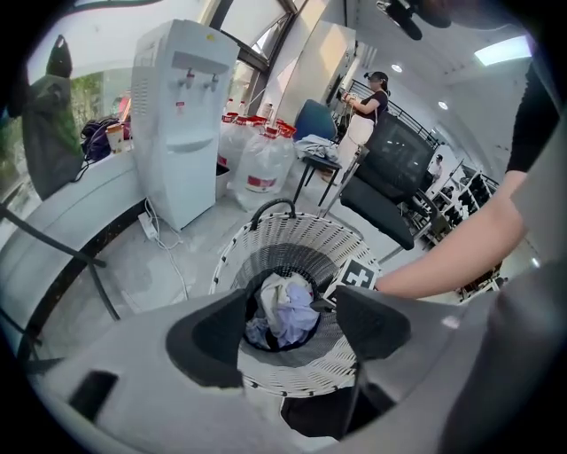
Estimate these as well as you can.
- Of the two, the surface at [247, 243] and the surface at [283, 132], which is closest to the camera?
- the surface at [247, 243]
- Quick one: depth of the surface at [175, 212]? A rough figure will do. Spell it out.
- five hundred one millimetres
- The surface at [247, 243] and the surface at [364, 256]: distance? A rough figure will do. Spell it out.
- three hundred fifty-six millimetres
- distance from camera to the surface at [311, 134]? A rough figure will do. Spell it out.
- nine hundred ninety-eight millimetres
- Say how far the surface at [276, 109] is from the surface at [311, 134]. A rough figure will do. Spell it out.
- seven hundred fourteen millimetres
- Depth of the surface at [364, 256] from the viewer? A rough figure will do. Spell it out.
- three hundred eighty-eight millimetres
